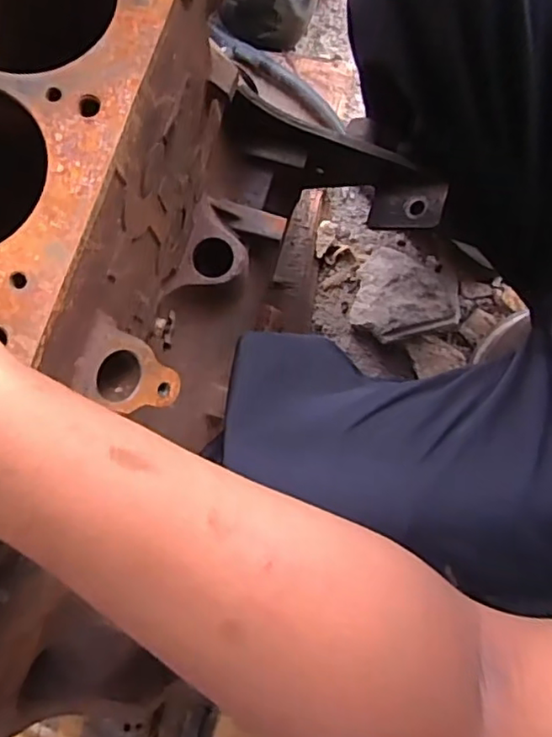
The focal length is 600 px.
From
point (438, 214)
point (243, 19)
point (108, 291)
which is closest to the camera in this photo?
point (108, 291)

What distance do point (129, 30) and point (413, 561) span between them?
0.863 feet

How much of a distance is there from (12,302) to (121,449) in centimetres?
8.1

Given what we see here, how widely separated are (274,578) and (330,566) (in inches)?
0.93

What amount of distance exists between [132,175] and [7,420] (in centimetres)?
13.9

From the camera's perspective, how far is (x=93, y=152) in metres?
0.245

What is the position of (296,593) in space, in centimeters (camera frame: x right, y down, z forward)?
(0.7, 7.8, 22.5)

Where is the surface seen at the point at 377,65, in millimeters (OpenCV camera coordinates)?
(72, -216, 405)

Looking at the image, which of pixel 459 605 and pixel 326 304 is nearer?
pixel 459 605

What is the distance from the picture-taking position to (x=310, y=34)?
78.3 cm

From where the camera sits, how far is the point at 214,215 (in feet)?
1.580

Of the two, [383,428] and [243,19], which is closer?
[383,428]

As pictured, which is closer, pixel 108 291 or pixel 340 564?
pixel 340 564

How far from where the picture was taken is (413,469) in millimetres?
328

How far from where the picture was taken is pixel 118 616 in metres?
0.224

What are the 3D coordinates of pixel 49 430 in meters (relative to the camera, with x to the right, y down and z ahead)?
(-0.075, 0.020, 0.199)

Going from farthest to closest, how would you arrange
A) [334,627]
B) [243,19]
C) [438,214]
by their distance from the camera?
[243,19]
[438,214]
[334,627]

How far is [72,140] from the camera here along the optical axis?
0.245m

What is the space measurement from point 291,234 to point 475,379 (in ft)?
1.242

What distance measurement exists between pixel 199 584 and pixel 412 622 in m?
0.087

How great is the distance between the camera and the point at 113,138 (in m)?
0.246

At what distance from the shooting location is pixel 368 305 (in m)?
0.726

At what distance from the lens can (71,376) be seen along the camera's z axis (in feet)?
0.962
